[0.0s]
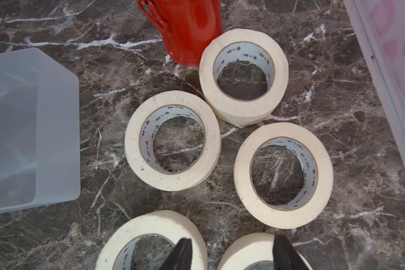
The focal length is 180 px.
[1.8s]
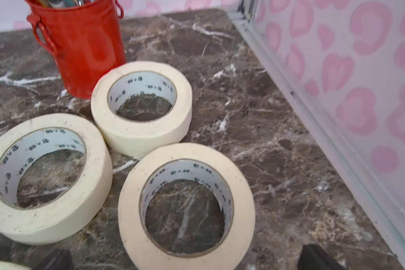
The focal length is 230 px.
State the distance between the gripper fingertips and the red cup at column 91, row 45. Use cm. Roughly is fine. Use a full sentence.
Measured from the fingertips, the red cup at column 91, row 45 is 24 cm away.
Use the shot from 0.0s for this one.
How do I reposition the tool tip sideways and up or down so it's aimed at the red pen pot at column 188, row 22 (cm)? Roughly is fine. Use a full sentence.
The alignment correction needed for the red pen pot at column 188, row 22 in the gripper frame is 5 cm to the left and 11 cm up.
